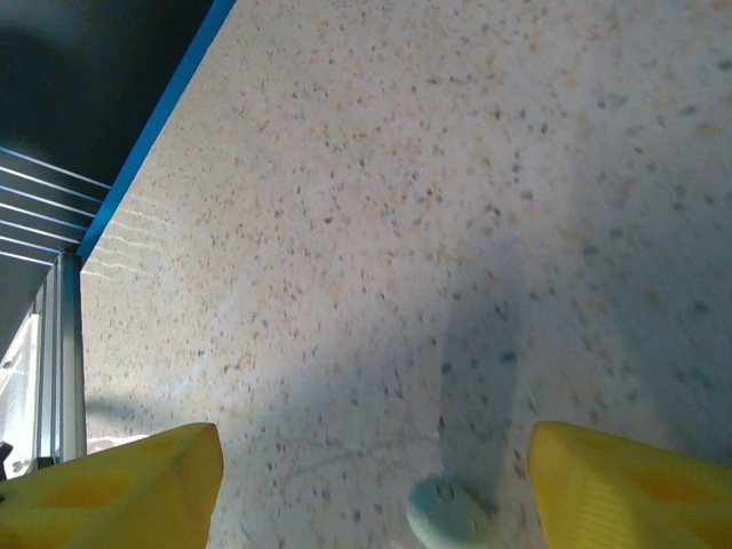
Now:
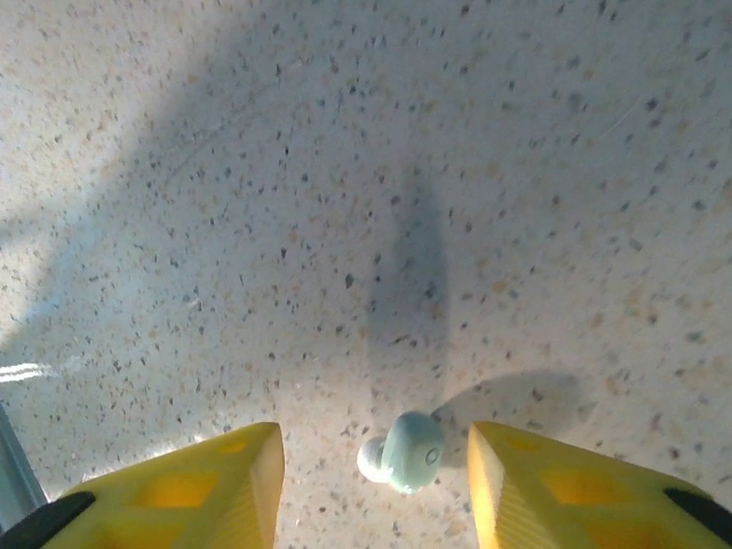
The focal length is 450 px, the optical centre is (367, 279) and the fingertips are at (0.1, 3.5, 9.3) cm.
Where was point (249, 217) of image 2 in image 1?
out of view
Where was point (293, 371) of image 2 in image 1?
out of view
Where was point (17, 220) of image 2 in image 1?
[150, 412]
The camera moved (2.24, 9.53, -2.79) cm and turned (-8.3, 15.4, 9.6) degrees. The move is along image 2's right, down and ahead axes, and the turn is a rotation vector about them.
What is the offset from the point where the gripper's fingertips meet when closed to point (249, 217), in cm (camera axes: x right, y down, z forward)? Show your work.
Match in image 1: out of view, so can't triangulate
Depth by eye: about 16.2 cm
Right of the camera = (x - centre x) * depth / focal length = (249 - 367) * 16.2 / 450 = -4.2 cm
Down from the camera = (y - centre y) * depth / focal length = (217 - 279) * 16.2 / 450 = -2.2 cm
From the fingertips = (right, down, depth) - fingertips = (-4.2, -2.2, 16.2) - (0.1, 3.5, 9.3) = (-4.3, -5.7, 6.9) cm
Would the fingertips close on that exact spot? no
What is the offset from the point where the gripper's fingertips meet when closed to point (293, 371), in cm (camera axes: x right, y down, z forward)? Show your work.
Match in image 1: out of view, so can't triangulate
Depth by eye: about 15.1 cm
Right of the camera = (x - centre x) * depth / focal length = (293 - 367) * 15.1 / 450 = -2.5 cm
Down from the camera = (y - centre y) * depth / focal length = (371 - 279) * 15.1 / 450 = 3.1 cm
From the fingertips = (right, down, depth) - fingertips = (-2.5, 3.1, 15.1) - (0.1, 3.5, 9.3) = (-2.6, -0.4, 5.8) cm
Would the fingertips close on that exact spot? no
